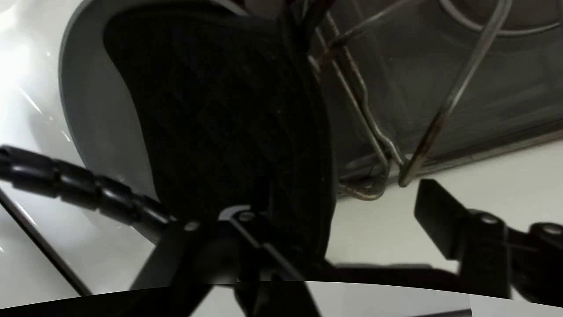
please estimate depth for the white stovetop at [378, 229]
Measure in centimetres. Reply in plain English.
Its depth is about 27.2 centimeters.
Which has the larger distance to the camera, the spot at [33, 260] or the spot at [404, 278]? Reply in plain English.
It would be the spot at [33, 260].
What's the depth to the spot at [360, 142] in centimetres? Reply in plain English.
Roughly 24.6 centimeters from the viewpoint.
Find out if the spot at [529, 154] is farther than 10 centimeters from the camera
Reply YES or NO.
YES
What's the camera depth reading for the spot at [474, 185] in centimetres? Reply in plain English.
Roughly 23.1 centimeters from the viewpoint.
